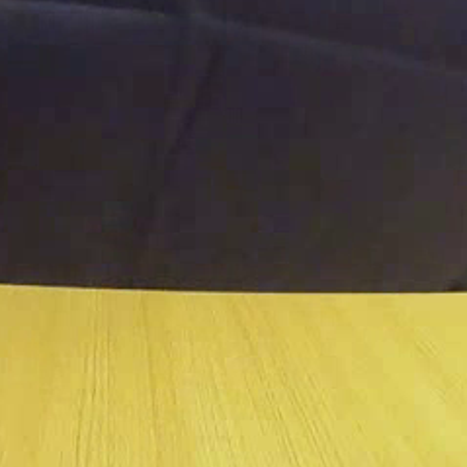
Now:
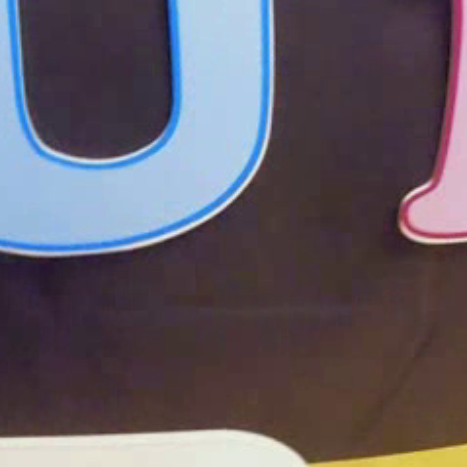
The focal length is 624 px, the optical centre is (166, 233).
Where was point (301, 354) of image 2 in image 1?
[31, 98]
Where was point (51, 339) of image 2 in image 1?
out of view
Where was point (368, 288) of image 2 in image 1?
out of view
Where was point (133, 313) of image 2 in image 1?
out of view
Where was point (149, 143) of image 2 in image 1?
out of view
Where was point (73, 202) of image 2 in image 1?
out of view
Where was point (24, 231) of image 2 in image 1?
out of view
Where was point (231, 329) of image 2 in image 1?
out of view
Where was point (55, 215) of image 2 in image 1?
out of view
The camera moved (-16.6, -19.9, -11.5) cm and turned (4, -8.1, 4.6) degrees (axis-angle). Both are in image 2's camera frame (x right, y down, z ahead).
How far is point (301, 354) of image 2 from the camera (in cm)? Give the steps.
Same point in image 1: (31, 98)
Lens distortion: too large to triangulate
Estimated depth ≈ 55.7 cm
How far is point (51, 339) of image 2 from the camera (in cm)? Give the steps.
Same point in image 1: out of view, so can't triangulate
Estimated depth ≈ 52.5 cm
